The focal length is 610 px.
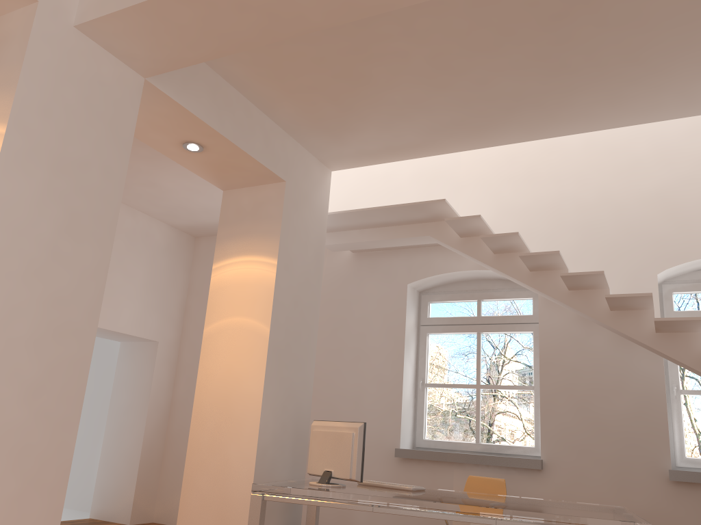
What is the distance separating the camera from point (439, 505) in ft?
11.1

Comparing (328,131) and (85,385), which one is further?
(328,131)

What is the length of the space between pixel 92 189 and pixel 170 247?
4289 mm

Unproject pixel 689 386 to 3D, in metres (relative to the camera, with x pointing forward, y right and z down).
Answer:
(6.67, 3.72, 1.37)

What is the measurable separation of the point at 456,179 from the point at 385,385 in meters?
2.24

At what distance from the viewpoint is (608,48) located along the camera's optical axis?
11.9ft

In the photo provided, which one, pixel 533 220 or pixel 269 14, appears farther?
pixel 533 220

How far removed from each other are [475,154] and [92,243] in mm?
4249

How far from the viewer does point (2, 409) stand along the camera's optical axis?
2.66 meters

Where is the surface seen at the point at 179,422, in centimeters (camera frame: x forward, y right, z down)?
(707, -200, 186)

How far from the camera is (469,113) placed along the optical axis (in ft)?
14.5

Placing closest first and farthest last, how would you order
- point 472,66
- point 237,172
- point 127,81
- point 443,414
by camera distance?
point 127,81, point 472,66, point 237,172, point 443,414

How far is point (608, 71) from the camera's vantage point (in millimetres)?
3826

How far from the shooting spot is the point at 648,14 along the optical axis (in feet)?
10.9

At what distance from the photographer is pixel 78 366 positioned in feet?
9.90

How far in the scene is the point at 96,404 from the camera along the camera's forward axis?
25.4 ft

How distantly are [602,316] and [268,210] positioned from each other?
2.73 m

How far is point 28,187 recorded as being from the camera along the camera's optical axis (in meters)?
2.84

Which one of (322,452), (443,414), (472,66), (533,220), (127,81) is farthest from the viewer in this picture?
(443,414)

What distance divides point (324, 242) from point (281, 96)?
56.3 inches

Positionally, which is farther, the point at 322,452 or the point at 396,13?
the point at 322,452

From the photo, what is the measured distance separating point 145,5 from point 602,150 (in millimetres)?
4370

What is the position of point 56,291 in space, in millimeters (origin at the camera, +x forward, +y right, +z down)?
(2935, -1421, 141)
